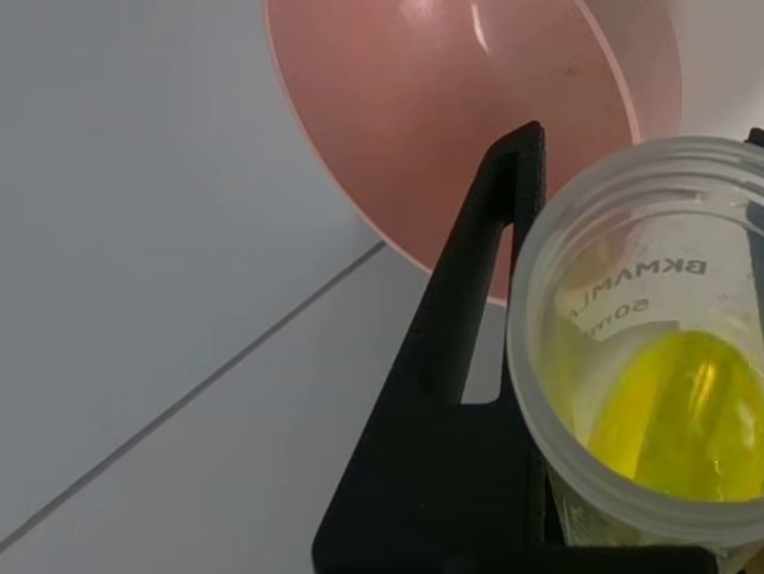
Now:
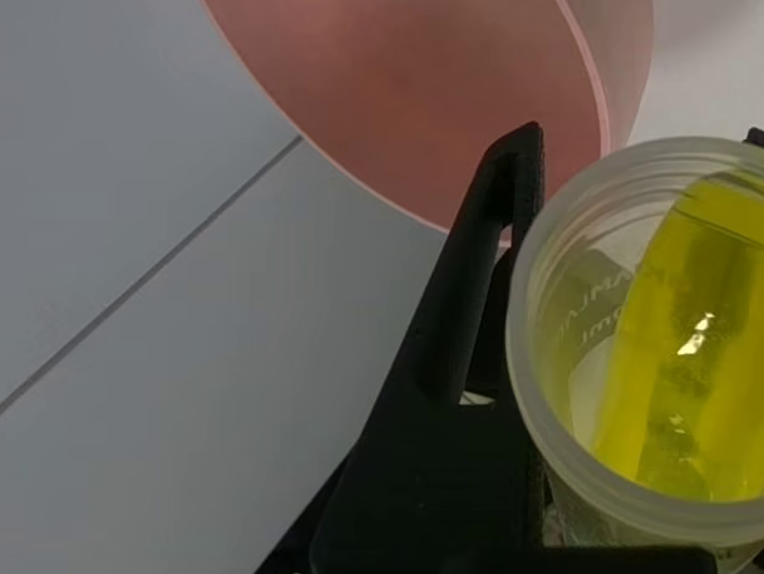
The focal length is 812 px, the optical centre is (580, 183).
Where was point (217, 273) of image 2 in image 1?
[267, 393]
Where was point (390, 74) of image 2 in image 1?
[445, 165]
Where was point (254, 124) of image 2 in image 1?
[314, 244]
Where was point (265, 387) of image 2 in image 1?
[302, 531]
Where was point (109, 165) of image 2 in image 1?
[182, 266]
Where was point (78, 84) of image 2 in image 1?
[165, 184]
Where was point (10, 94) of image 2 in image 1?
[107, 186]
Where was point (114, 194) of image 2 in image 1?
[183, 295]
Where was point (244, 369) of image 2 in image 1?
[283, 507]
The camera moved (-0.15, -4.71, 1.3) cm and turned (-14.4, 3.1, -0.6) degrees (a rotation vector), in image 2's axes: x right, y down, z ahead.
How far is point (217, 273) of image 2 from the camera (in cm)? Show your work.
In image 1: (267, 393)
Lens distortion: small
Corrected for the turn = (267, 393) rotated by (14.4, -3.1, 0.6) degrees = (225, 183)
Disparity in y = 183 - 273 = -90 px
Pixels from centre = 183 - 183 = 0 px
Depth = (focal length * move down - pixels from centre * move ahead) / disparity = (812 * (-4.71) - 0 * 1.3) / (-90) = (-3824.52 - 0) / (-90) = -3824.52 / (-90) = 42.5 cm
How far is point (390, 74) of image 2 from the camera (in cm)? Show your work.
In image 1: (445, 165)
Lens distortion: small
Corrected for the turn = (445, 165) rotated by (14.4, -3.1, 0.6) degrees = (394, -48)
Disparity in y = -48 - 74 = -122 px
Pixels from centre = -48 - 183 = -231 px
Depth = (focal length * move down - pixels from centre * move ahead) / disparity = (812 * (-4.71) - (-231) * 1.3) / (-122) = (-3824.52 - (-300.3)) / (-122) = -3524.22 / (-122) = 28.9 cm
